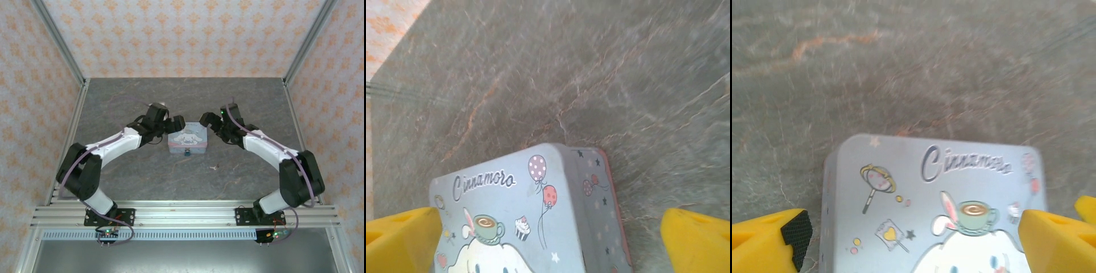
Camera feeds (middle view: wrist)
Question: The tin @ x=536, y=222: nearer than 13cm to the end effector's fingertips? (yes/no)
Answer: Yes.

